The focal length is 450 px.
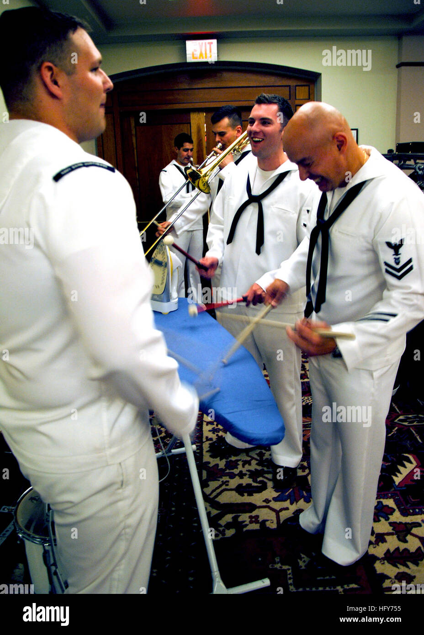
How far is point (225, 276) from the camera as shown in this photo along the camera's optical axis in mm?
2568

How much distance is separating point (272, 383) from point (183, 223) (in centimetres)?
233

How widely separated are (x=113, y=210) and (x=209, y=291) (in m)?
4.58

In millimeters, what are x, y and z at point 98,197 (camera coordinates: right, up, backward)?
(-196, 208, -773)

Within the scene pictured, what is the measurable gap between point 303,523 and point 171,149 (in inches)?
202

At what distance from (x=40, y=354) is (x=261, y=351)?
1.70m

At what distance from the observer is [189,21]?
16.6ft

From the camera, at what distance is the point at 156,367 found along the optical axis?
32.9 inches

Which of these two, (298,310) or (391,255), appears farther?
(298,310)

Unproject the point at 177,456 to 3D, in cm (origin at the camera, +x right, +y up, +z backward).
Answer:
(-21, -83, -267)

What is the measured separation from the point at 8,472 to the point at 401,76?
5934mm

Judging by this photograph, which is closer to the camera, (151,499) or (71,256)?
(71,256)

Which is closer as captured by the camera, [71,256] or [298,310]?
[71,256]

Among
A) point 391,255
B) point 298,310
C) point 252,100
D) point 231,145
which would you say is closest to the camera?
point 391,255

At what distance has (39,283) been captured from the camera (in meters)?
0.83

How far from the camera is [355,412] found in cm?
163

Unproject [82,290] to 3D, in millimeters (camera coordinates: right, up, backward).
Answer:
(-220, 46, -758)

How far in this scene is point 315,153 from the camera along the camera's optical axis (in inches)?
60.3

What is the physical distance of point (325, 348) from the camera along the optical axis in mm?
1533

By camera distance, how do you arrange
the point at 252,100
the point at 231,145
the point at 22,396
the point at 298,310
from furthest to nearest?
the point at 252,100 → the point at 231,145 → the point at 298,310 → the point at 22,396

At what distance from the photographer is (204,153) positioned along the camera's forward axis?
604cm

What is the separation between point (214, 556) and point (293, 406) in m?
0.96

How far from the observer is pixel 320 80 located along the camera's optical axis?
5.56 meters
